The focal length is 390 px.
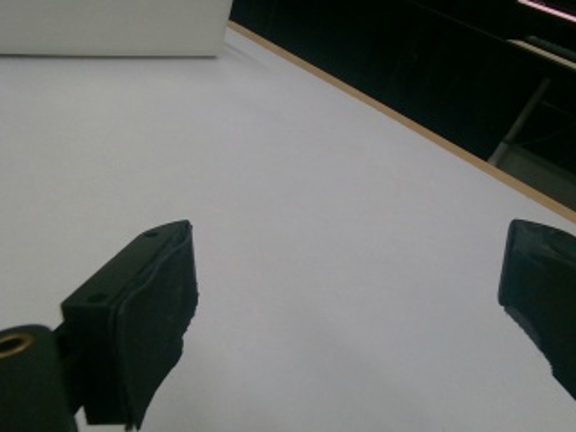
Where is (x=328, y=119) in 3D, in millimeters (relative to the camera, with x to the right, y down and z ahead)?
(44, -102, 413)

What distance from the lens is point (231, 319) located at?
0.596 feet

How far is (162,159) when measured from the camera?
0.886ft

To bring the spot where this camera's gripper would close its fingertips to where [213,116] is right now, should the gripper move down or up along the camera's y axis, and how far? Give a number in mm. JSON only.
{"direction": "up", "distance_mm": 93}

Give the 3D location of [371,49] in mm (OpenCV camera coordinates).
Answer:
(345, -684, 1581)

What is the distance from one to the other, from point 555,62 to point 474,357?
1.073m

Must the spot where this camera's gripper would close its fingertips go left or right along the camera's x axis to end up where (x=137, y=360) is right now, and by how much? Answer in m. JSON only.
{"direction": "left", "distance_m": 0.042}

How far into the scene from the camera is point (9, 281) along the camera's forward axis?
16.8cm

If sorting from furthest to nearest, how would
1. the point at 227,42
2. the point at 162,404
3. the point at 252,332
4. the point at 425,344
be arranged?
1. the point at 227,42
2. the point at 425,344
3. the point at 252,332
4. the point at 162,404

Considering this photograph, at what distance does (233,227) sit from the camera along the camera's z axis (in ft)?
0.764

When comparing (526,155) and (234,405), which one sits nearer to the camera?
(234,405)

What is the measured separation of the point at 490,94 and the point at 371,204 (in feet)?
4.916

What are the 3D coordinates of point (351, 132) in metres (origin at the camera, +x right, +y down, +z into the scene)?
(0.067, -0.086, 0.401)

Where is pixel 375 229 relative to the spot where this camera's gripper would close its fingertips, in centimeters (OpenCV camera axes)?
(4.5, 0.3, 15.9)

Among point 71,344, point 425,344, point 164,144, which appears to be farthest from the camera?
point 164,144

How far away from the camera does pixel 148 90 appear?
347 millimetres

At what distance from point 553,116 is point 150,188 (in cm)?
173.8

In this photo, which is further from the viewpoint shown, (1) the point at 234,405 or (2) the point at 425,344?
(2) the point at 425,344

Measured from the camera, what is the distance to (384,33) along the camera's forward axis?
1535 millimetres

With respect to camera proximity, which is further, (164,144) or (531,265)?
(164,144)

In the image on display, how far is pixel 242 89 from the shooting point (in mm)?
412

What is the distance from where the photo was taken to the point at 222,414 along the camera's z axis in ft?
0.481

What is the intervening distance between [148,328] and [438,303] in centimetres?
19.5

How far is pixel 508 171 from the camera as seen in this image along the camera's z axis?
1.625 meters

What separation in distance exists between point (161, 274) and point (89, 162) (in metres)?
0.197

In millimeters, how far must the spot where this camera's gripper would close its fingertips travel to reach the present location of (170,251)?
50

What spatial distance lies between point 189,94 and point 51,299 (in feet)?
0.808
